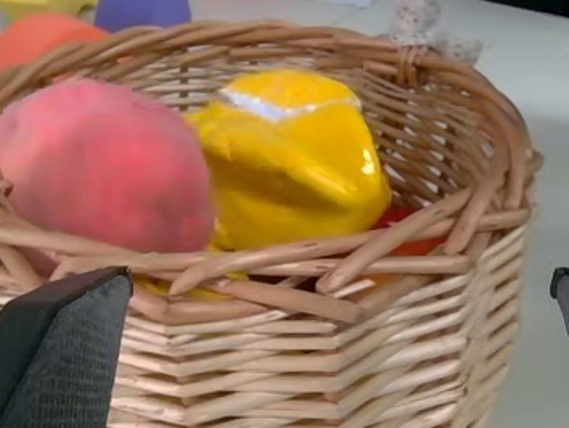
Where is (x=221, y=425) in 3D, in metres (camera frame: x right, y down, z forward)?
(-0.015, 0.050, 0.148)

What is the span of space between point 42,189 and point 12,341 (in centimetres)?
10.8

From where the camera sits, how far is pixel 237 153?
0.22 metres

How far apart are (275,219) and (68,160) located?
7.7 cm

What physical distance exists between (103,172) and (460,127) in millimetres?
139

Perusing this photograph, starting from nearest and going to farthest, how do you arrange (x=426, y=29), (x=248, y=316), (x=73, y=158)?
(x=248, y=316)
(x=73, y=158)
(x=426, y=29)

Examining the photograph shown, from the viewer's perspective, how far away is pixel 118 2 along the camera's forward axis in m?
0.51

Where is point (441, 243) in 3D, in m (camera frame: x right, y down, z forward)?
(0.038, 0.007, 0.155)

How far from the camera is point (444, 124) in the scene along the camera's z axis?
25.8 cm

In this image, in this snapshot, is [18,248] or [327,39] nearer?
[18,248]

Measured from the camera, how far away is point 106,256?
13.2cm

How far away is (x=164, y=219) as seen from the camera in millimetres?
190

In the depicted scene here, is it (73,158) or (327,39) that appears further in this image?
(327,39)

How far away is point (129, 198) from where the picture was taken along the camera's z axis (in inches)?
7.18

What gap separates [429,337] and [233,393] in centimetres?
5.3

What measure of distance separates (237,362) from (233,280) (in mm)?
20

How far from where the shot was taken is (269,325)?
0.440 ft

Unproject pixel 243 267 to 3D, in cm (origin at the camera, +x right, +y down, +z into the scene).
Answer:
(-0.9, 1.2, 13.4)

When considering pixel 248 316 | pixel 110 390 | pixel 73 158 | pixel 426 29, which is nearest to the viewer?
pixel 110 390

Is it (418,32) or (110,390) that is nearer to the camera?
(110,390)

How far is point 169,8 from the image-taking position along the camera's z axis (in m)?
0.55

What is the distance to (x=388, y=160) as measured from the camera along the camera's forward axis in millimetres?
285

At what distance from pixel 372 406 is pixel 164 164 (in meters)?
0.09
